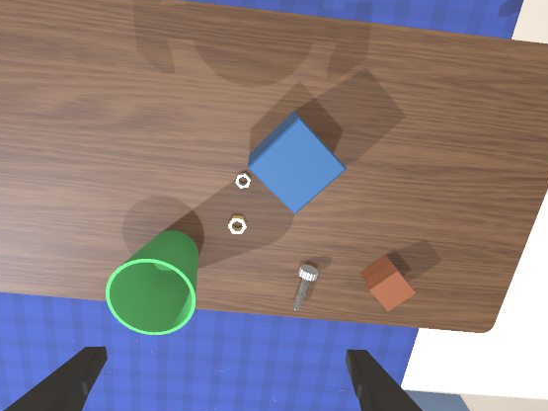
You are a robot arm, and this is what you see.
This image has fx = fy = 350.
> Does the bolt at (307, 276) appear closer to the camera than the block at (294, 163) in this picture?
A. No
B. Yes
A
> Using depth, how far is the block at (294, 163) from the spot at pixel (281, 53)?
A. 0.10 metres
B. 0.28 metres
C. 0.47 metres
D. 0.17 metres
A
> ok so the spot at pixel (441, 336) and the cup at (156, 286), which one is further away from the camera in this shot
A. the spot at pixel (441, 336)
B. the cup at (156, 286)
A
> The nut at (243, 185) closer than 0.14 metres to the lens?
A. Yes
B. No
B
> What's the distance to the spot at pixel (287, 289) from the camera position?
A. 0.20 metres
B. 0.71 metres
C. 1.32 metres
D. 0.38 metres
D
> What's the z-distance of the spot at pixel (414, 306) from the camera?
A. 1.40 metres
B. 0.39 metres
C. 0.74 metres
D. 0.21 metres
B
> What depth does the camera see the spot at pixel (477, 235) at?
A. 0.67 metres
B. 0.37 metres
B
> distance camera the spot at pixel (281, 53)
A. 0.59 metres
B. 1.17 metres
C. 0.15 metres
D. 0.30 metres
D
